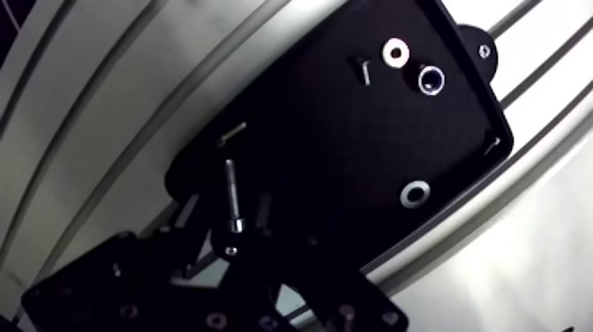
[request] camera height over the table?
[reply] It's 19.8 cm up.
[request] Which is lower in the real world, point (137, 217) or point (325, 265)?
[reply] It's point (137, 217).
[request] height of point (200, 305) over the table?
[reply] Its height is 13.4 cm.
